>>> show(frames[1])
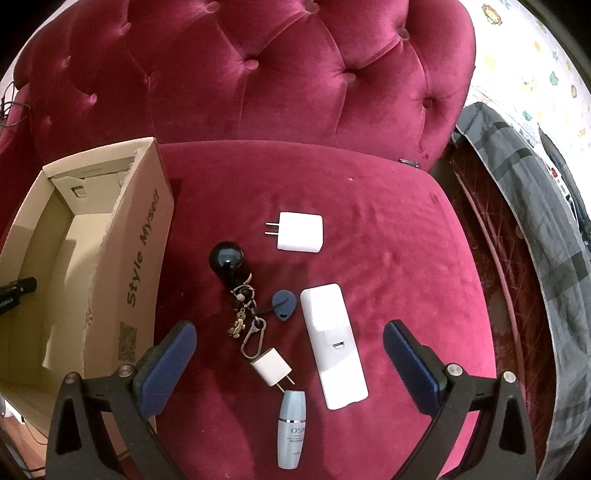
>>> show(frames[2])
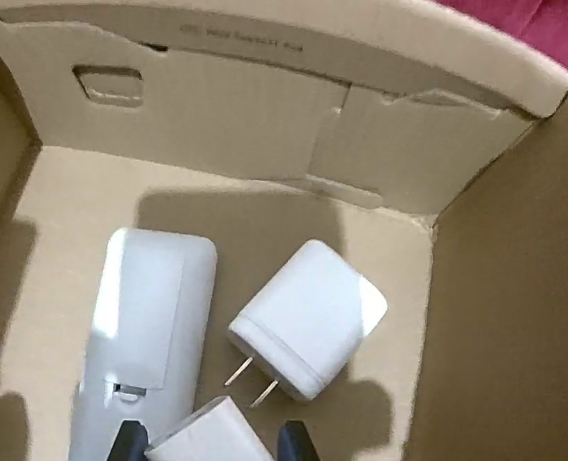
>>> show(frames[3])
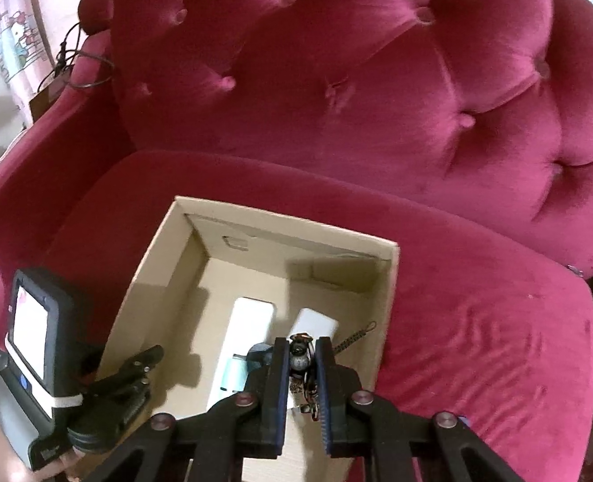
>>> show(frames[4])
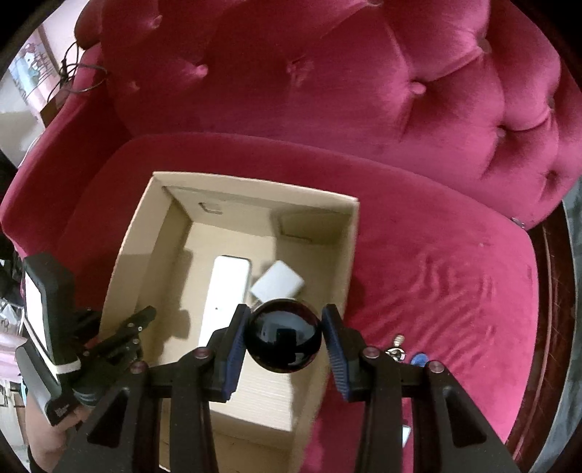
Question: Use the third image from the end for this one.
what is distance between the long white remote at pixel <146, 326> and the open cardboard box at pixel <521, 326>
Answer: 13.1 centimeters

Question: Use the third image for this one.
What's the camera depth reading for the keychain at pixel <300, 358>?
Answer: 10.7 centimeters

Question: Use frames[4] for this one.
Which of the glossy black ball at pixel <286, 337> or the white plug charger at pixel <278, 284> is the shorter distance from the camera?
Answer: the glossy black ball

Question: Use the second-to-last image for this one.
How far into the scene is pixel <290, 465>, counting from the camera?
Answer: 21.1 centimeters

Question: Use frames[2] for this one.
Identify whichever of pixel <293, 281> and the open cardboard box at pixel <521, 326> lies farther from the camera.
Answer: pixel <293, 281>

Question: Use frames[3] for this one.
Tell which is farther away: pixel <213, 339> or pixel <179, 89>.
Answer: pixel <179, 89>

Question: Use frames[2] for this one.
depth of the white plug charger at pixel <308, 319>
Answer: 15.2 centimeters

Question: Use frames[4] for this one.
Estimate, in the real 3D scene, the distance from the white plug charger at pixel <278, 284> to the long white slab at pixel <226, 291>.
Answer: 6.4 centimeters

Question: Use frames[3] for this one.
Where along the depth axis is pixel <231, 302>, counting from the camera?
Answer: 31.0 centimeters

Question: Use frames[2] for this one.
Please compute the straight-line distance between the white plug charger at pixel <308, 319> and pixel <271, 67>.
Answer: 8.9 centimeters

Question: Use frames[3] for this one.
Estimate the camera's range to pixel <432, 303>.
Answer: 30.2 centimeters

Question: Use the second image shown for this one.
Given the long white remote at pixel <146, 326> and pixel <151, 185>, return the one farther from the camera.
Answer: pixel <151, 185>

